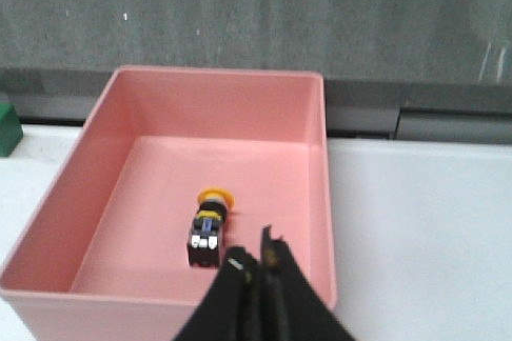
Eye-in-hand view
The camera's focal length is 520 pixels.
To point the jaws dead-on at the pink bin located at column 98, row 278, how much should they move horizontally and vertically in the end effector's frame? 0.147 m to the left, 0.221 m down
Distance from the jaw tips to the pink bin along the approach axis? approx. 0.315 m
